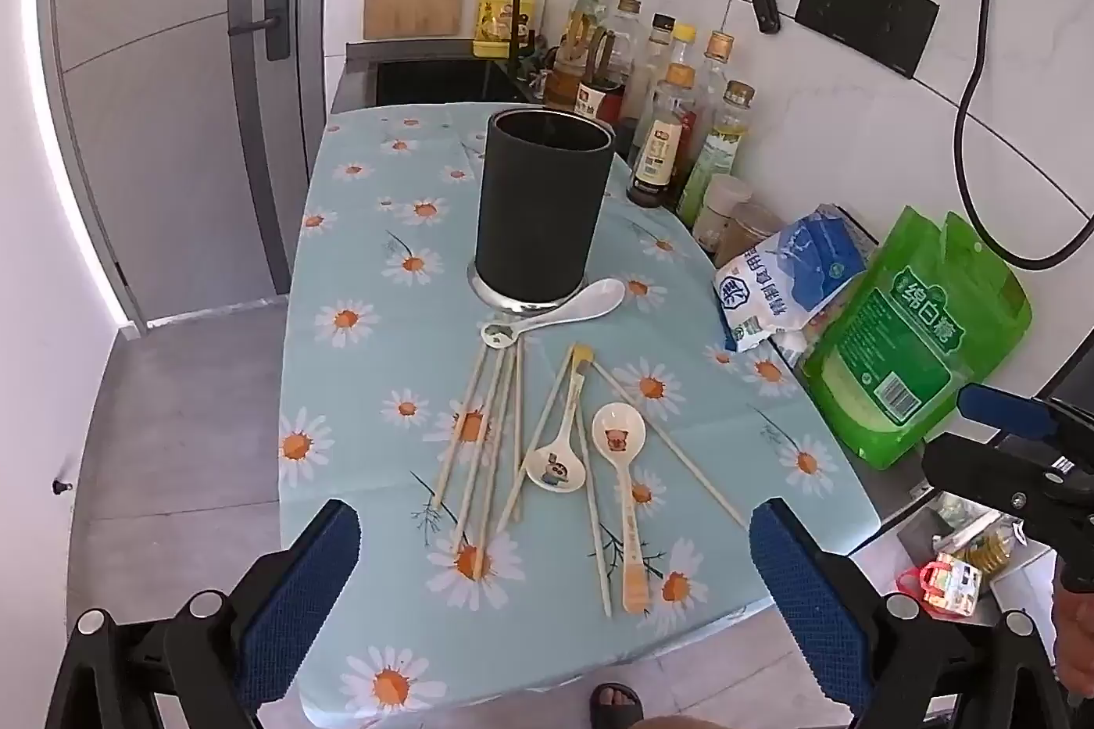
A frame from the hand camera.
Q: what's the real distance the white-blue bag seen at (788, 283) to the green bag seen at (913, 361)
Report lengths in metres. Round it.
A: The distance is about 0.16 m.
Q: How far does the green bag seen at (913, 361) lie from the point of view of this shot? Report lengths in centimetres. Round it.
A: Estimated at 34 cm.
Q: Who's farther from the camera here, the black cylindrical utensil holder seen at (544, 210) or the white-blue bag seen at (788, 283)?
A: Looks like the white-blue bag.
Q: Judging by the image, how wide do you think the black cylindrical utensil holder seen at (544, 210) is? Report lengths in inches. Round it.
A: I'd say 4 in.
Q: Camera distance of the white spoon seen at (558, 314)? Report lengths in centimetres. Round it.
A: Around 44 cm.
